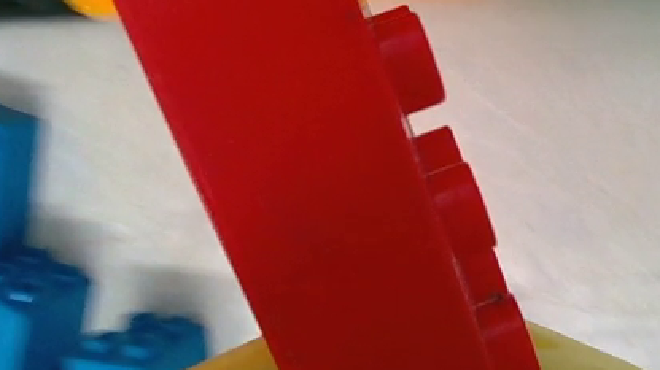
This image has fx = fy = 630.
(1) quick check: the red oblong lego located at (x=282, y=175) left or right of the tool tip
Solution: Left.
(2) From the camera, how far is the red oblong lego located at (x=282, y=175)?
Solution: 0.056 m.
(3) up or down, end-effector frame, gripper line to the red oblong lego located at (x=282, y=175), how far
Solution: Up: 0.043 m.
